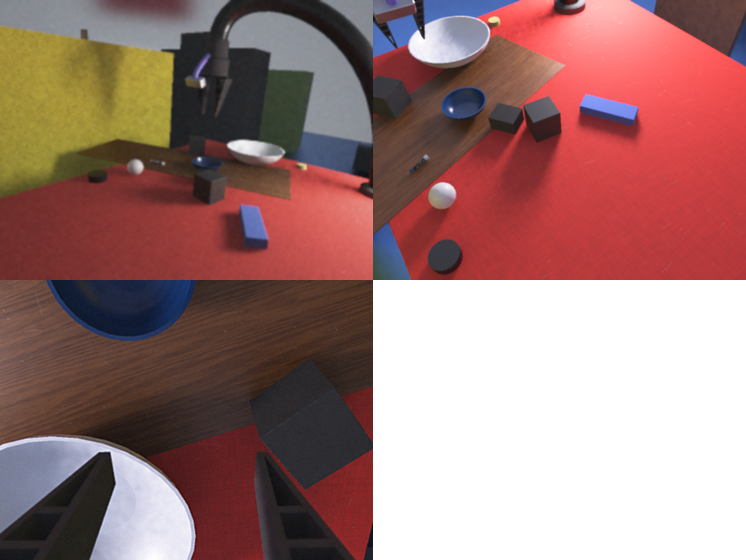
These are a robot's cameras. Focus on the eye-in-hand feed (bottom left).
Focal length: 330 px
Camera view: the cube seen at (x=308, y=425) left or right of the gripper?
Easy: right.
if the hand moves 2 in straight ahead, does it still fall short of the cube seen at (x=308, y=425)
Yes
